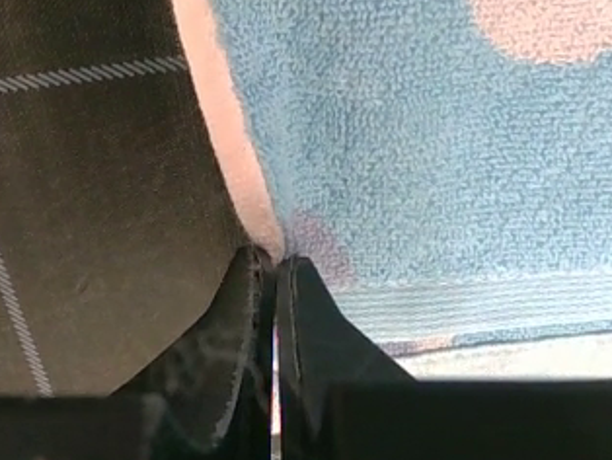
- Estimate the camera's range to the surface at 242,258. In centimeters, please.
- 13.9 cm.
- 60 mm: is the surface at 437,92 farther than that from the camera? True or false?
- True.
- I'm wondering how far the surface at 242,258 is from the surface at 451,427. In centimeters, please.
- 10.6 cm.
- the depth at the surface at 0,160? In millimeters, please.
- 151 mm.
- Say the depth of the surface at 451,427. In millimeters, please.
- 34 mm.
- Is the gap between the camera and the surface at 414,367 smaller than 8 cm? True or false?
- False.
